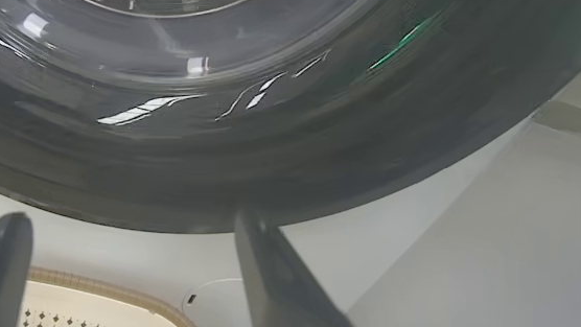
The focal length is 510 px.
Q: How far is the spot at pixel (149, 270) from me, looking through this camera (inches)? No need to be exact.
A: ~18 in
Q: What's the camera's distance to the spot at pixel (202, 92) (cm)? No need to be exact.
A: ~33 cm
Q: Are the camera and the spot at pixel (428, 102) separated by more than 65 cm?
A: No
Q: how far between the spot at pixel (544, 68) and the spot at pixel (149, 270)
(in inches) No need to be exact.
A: ~13 in
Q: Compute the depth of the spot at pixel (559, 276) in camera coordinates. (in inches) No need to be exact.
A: ~38 in
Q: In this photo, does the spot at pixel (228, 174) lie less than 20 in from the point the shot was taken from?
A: Yes
